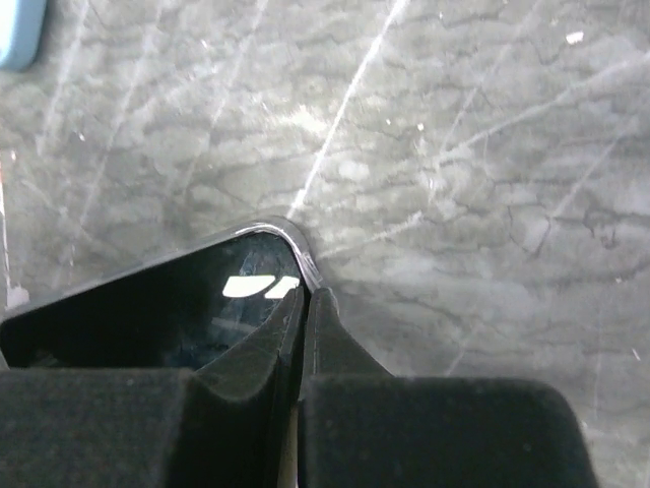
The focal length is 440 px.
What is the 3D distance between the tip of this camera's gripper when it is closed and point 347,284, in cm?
1.6

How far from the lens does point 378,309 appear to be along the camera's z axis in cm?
15.5

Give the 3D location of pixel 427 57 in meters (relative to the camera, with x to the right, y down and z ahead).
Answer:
(0.031, -0.057, 0.133)

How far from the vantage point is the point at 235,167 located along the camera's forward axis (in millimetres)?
156

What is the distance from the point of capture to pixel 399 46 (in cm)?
13.4

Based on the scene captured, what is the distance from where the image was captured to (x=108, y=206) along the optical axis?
0.173 m

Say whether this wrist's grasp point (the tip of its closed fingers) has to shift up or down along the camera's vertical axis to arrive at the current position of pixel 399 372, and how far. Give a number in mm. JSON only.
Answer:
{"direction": "down", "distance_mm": 28}

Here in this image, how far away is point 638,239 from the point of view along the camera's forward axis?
5.14 inches

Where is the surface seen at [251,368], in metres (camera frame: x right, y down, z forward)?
(-0.013, 0.022, 0.079)

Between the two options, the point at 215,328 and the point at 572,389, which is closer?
the point at 572,389

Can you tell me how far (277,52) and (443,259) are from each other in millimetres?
87

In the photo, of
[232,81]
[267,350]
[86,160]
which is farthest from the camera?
[86,160]

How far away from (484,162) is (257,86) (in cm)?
7.8

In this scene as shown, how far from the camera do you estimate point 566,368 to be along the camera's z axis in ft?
0.473

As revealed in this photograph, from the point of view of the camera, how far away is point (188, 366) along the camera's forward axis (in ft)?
0.570

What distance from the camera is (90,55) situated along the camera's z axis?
0.160 metres

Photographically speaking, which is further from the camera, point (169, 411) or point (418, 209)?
point (418, 209)

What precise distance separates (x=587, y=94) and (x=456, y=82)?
0.037 meters

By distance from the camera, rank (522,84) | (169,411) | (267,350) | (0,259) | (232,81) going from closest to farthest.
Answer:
(169,411), (267,350), (522,84), (232,81), (0,259)

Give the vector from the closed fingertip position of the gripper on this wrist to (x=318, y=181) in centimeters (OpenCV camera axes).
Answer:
(0.4, -3.9, 0.1)

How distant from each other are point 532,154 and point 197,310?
128 millimetres

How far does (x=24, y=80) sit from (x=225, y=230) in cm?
10.0

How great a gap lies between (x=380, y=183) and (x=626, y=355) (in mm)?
95

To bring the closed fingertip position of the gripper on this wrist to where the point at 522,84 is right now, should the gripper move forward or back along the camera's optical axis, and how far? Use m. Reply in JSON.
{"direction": "back", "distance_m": 0.020}

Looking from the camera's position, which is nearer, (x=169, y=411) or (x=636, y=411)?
(x=169, y=411)

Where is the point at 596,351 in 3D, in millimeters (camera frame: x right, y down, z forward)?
(87, 34, 141)

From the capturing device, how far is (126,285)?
175 millimetres
